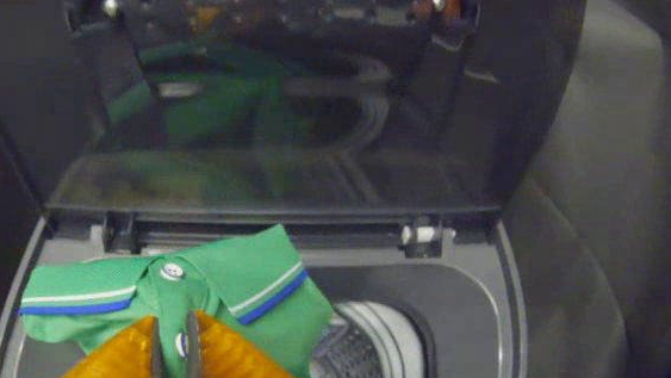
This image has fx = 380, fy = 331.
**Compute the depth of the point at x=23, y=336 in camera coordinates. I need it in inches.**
7.1in

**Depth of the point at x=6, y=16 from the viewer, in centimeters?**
11.7cm

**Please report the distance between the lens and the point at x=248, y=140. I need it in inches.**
8.4in

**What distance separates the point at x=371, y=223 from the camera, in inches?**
11.2in

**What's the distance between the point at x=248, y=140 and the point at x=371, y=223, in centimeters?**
12.1cm

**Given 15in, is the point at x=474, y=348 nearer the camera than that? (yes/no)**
yes

